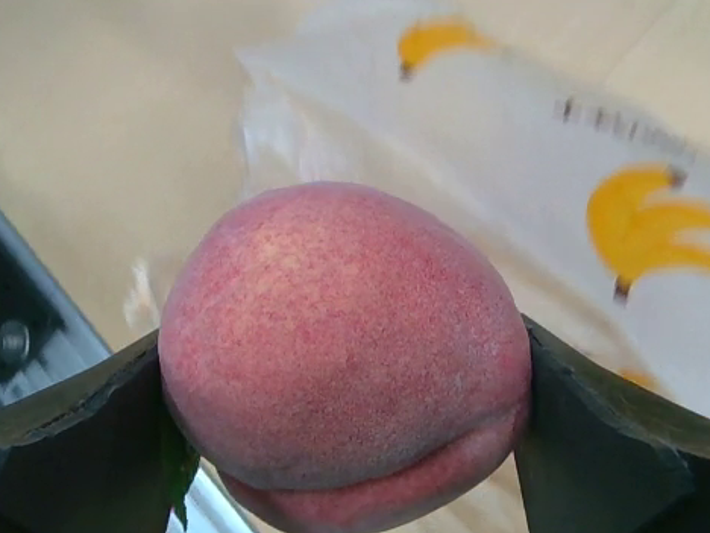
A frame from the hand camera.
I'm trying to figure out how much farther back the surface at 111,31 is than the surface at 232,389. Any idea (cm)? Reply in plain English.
The distance from the camera to the surface at 111,31 exceeds that to the surface at 232,389 by 35.8 centimetres.
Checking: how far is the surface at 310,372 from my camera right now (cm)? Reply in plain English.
The range from the camera to the surface at 310,372 is 9.4 centimetres.
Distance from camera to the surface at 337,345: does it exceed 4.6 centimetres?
yes
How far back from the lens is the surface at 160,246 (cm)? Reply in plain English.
The surface at 160,246 appears at a camera distance of 41.9 centimetres.
